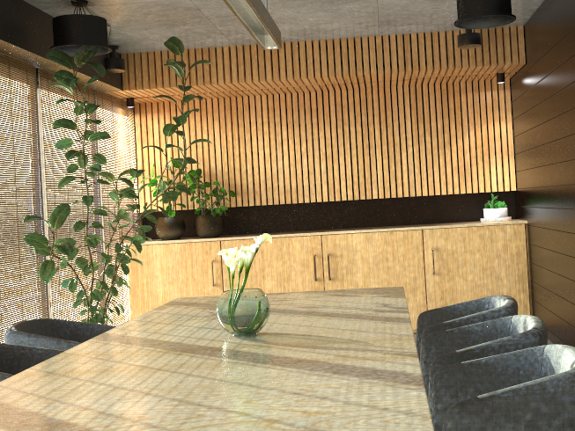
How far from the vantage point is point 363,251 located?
9391 mm

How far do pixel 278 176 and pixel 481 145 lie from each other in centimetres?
262

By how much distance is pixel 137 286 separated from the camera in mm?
9745

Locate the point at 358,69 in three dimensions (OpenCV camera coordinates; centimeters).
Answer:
(81, -167, 883)

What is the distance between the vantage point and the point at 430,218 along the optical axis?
10.1 meters

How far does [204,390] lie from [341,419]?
0.72 m

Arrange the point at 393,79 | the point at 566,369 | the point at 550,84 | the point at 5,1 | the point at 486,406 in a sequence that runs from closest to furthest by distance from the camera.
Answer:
1. the point at 486,406
2. the point at 566,369
3. the point at 5,1
4. the point at 550,84
5. the point at 393,79

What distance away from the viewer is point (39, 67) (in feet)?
24.8

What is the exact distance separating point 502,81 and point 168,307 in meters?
5.36

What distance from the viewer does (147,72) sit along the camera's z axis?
30.0 feet

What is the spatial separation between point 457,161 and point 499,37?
6.31 ft

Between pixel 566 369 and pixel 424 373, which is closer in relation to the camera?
pixel 566 369

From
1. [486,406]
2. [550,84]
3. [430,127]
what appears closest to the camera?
[486,406]

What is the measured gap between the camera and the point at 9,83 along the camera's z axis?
697 centimetres

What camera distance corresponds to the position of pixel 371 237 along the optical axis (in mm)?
9380

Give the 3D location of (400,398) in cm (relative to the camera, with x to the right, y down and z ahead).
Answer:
(39, 64, 270)

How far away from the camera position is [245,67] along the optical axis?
911 cm

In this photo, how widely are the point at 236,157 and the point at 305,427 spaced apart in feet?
25.9

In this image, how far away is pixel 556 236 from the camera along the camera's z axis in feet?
25.0

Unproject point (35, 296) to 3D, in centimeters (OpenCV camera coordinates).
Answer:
(-235, 76, 752)

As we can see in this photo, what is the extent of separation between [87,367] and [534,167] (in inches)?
244

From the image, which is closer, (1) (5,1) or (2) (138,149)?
(1) (5,1)
